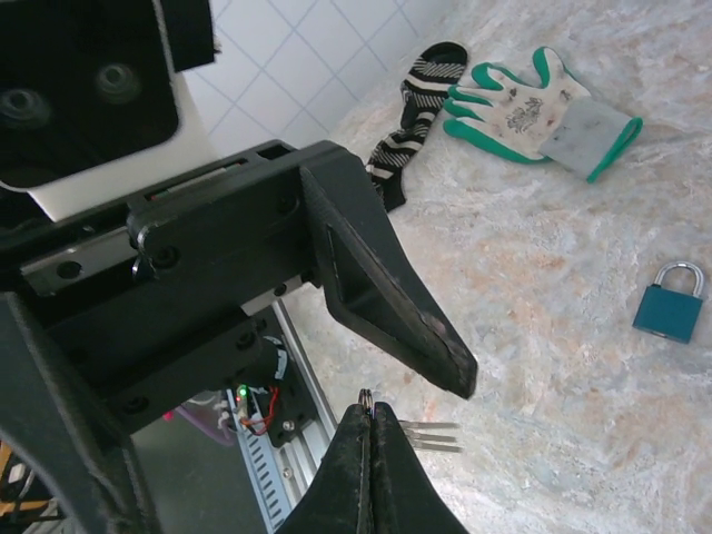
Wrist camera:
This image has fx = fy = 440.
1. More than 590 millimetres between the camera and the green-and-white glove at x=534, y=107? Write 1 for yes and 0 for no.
0
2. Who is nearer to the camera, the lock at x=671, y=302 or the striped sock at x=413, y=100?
the lock
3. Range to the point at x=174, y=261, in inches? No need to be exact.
5 inches
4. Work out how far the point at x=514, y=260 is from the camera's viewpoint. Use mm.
427 millimetres
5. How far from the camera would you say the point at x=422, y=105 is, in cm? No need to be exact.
57 centimetres
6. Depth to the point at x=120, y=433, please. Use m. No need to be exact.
0.12 metres
